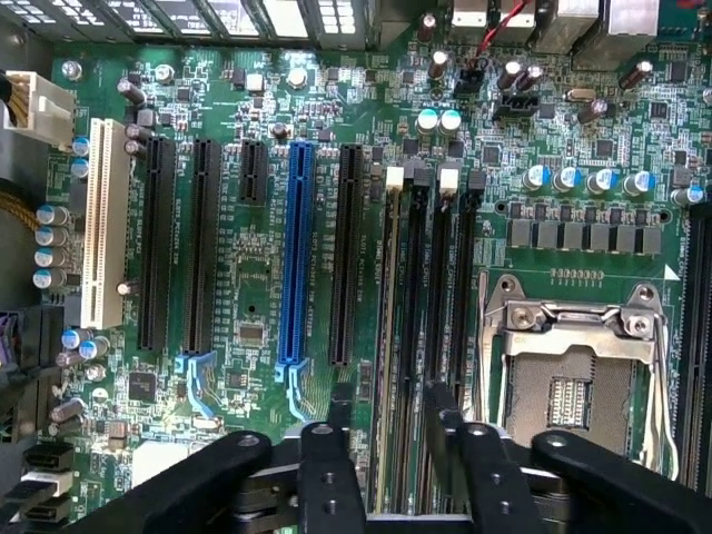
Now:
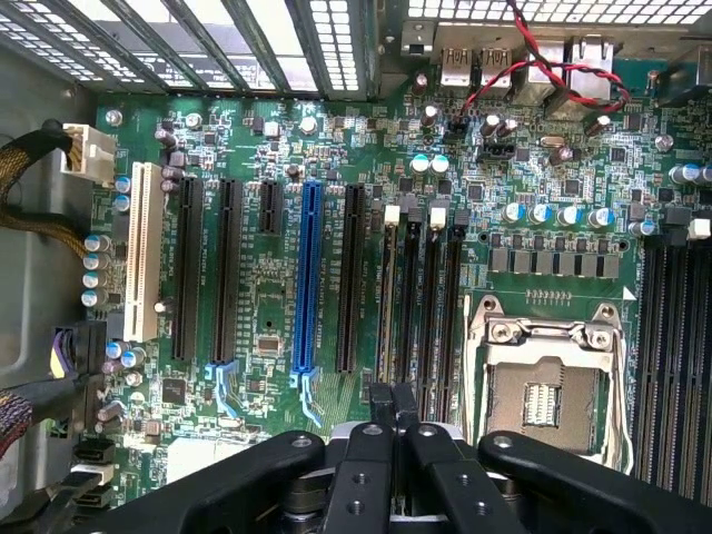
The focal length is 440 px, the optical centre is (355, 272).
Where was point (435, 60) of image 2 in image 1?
[444, 2]
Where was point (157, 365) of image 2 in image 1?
[122, 357]
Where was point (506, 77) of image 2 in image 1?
[530, 14]
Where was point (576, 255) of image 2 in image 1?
[611, 227]
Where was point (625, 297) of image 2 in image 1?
[667, 277]
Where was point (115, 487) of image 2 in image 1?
[74, 498]
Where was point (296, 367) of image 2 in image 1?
[282, 359]
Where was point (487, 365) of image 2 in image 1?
[506, 356]
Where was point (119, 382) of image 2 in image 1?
[79, 376]
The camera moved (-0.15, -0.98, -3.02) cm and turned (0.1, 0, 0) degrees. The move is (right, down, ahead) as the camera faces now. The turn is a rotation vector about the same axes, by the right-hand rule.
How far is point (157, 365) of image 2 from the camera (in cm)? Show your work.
Match in image 1: (122, 357)
Lens distortion: small
Without the rotation = (122, 357) rotated by (-0.1, 0, 0) degrees = (122, 358)
Shift in x = 122 − 157 = -35 px
Pixels from centre = 122 − 355 = -233 px
Depth = (focal length × move right − pixels from centre × move ahead) ÷ shift = (440 × (-0.15) − (-233) × (-3.02)) ÷ (-35) = (-66 − 703.66) ÷ (-35) = -769.66 ÷ (-35) = 22.0 cm
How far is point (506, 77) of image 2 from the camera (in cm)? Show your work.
Match in image 1: (530, 14)
Lens distortion: small
Without the rotation = (530, 14) rotated by (-0.1, 0, 0) degrees = (530, 15)
Shift in y = 15 − 77 = -62 px
Pixels from centre = 15 − 272 = -257 px
Depth = (focal length × move down − pixels from centre × move ahead) ÷ shift = (440 × (-0.98) − (-257) × (-3.02)) ÷ (-62) = (-431.2 − 776.14) ÷ (-62) = -1207.34 ÷ (-62) = 19.5 cm
